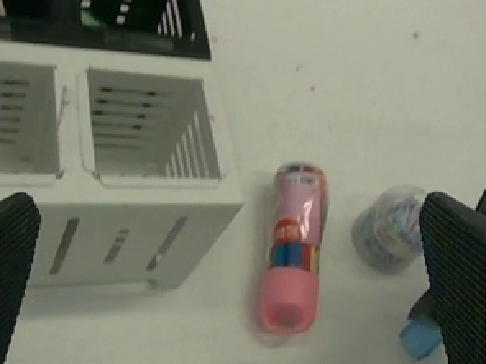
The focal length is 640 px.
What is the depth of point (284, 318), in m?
0.453
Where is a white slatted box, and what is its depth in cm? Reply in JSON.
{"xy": [112, 138], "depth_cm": 44.4}
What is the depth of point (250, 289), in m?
0.485
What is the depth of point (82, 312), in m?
0.429
